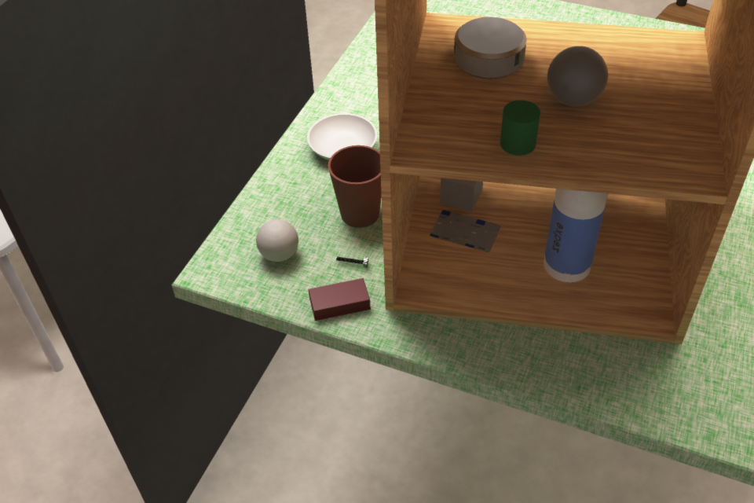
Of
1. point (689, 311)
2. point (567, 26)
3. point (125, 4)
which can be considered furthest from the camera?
point (125, 4)

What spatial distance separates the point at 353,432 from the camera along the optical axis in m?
2.066

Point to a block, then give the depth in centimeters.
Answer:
(339,299), 110.3 centimeters

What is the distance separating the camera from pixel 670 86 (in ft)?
3.306

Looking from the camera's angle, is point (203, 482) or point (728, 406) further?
point (203, 482)

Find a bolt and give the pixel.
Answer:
(354, 261)

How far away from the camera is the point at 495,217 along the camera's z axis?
47.49 inches

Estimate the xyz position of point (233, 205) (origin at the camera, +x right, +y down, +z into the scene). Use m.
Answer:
(-0.207, -0.066, 1.252)

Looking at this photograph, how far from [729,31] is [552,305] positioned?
0.380 m

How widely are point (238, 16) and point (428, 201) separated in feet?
1.982

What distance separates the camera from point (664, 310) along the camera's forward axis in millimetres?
1087

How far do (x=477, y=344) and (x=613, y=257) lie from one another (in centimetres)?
23.0

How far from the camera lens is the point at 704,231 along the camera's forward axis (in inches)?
37.95

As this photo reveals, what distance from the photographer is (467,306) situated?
3.615ft

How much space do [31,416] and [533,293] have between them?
4.908 feet

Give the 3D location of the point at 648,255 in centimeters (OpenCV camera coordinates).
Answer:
(35.9, 0.6, 115.0)

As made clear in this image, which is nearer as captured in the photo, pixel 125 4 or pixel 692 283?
pixel 692 283

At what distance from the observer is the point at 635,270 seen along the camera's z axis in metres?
1.133

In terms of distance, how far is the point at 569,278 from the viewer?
1118 mm
